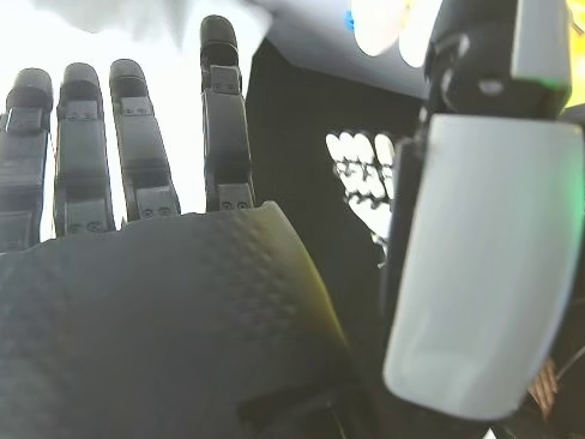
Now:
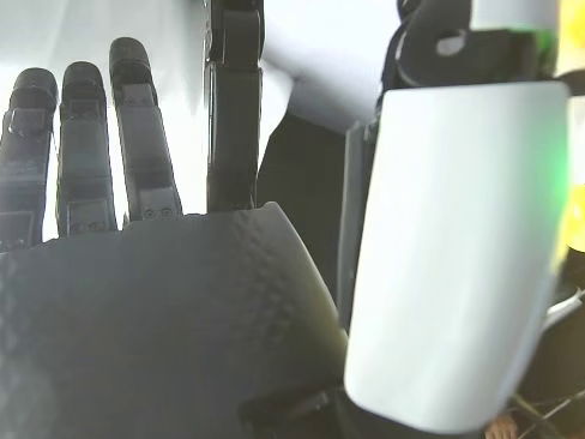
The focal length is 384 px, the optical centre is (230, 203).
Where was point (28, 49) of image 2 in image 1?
out of view
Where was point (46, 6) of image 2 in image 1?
out of view
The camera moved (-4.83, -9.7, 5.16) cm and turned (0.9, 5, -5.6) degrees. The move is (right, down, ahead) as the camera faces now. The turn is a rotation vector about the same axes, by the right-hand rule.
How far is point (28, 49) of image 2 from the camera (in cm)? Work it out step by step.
Match in image 1: out of view, so can't triangulate
Depth by eye ≈ 25.1 cm
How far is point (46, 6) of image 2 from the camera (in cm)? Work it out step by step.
Match in image 1: out of view, so can't triangulate
Depth by eye ≈ 25.0 cm
